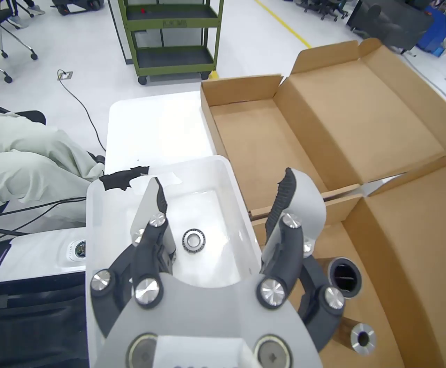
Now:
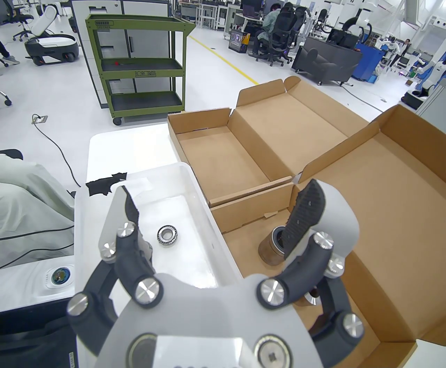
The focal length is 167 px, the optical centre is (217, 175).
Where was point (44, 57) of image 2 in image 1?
[68, 5]
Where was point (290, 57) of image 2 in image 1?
[345, 11]
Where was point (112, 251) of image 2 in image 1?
on the gripper
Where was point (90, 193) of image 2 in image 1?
[106, 188]
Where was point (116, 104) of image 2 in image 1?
[141, 60]
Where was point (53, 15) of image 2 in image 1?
out of view
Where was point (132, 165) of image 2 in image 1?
[156, 141]
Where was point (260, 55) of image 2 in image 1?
[310, 5]
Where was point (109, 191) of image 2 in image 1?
[128, 185]
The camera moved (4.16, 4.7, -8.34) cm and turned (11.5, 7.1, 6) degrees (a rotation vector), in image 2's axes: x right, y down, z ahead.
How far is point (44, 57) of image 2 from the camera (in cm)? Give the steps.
Same point in image 1: (68, 5)
Lens distortion: too large to triangulate
Estimated depth ≈ 209.9 cm
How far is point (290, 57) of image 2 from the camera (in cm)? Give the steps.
Same point in image 1: (345, 11)
Lens distortion: too large to triangulate
Estimated depth ≈ 355.0 cm
